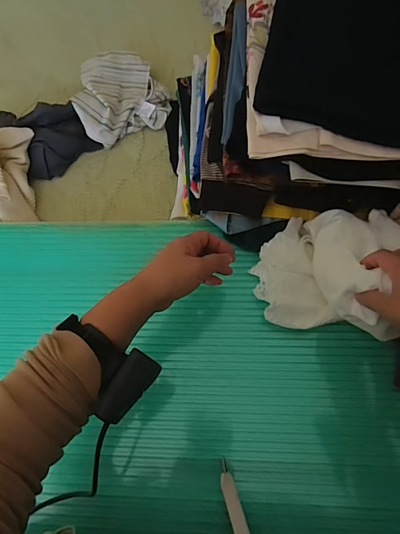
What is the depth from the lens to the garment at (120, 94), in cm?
76.6
